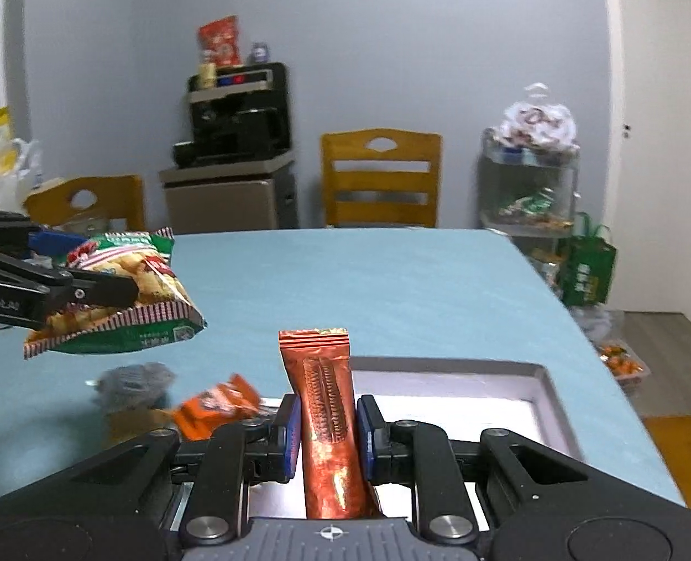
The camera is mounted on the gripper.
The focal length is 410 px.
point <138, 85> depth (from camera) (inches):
55.6
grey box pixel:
<460, 370>
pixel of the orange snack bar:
<325, 414>
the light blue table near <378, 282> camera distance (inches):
21.1
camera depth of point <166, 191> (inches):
48.9
